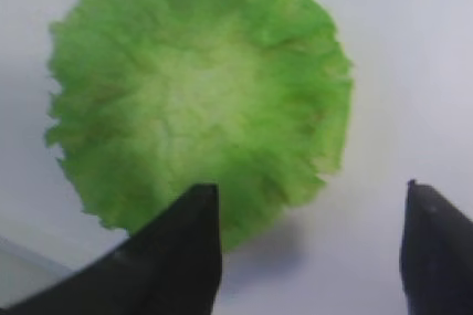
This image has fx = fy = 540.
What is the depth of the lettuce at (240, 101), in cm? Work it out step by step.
Real span ≈ 11.3 cm
Edge pixels: (58, 92), (350, 108)
Apparent span = sqrt((350 - 58)^2 + (108 - 92)^2) = 292 px
Depth = focal length * real span / apparent span = 540 * 11.3 / 292 = 20.9 cm
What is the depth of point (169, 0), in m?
0.206
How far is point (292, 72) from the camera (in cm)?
20.7
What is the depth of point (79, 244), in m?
0.235
